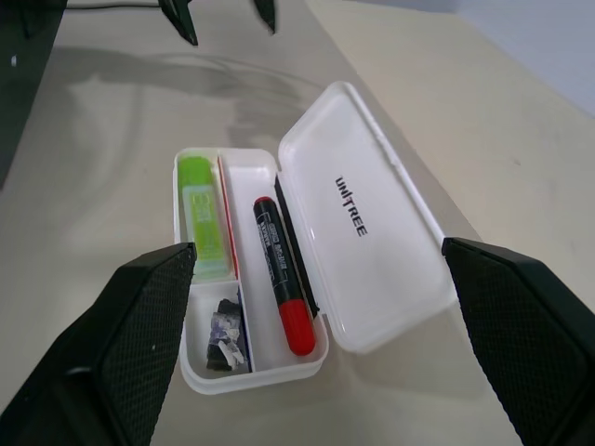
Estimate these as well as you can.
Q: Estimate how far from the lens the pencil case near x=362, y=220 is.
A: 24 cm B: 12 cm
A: A: 24 cm
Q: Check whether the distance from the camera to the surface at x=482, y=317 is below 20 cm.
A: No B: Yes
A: B: Yes
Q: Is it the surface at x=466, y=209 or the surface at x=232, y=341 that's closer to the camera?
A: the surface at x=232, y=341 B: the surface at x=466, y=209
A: A: the surface at x=232, y=341
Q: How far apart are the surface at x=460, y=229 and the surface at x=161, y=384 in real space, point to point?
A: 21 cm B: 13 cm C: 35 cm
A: C: 35 cm
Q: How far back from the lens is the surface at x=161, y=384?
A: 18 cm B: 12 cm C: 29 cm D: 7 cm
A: D: 7 cm
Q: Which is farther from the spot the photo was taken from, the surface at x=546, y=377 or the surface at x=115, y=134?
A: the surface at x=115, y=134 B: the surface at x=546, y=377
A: A: the surface at x=115, y=134
